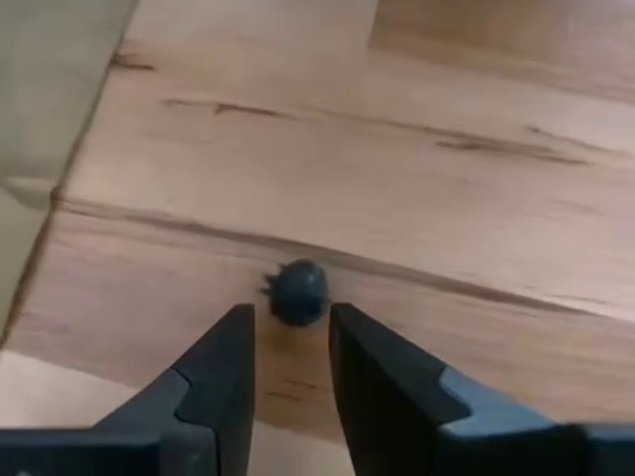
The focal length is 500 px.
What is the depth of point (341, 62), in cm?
13.5
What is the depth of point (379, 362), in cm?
7.6
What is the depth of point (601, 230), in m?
0.126
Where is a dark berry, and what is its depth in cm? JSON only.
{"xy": [299, 287], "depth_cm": 11.7}
